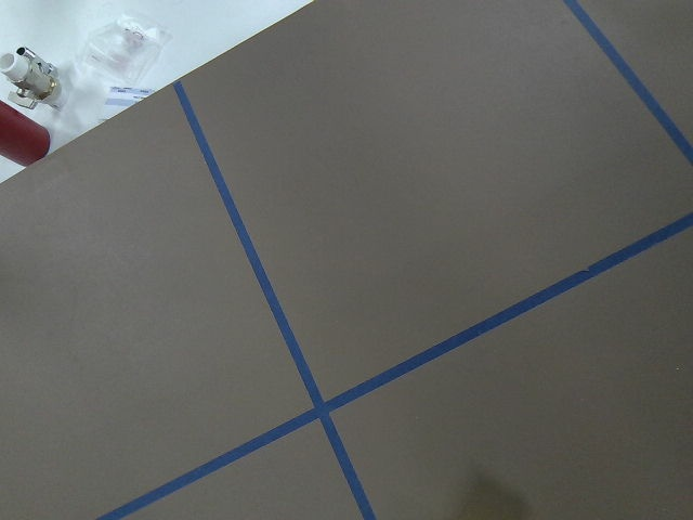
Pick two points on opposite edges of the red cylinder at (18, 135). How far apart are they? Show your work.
Real span ≈ 5.8 cm
Opposite edges: (6, 156), (28, 119)
Apparent span = √((28 - 6)² + (156 - 119)²) = 43 px
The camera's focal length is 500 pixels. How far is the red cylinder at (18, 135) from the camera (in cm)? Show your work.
Depth = focal length · real span / apparent span = 500 · 5.8 / 43 = 67.4 cm
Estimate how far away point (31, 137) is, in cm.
67.5
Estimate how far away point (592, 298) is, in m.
0.439
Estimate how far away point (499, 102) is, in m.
0.493
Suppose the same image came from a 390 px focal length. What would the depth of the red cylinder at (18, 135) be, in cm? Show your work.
Depth = focal length · real span / apparent span = 390 · 5.8 / 43 = 52.6 cm
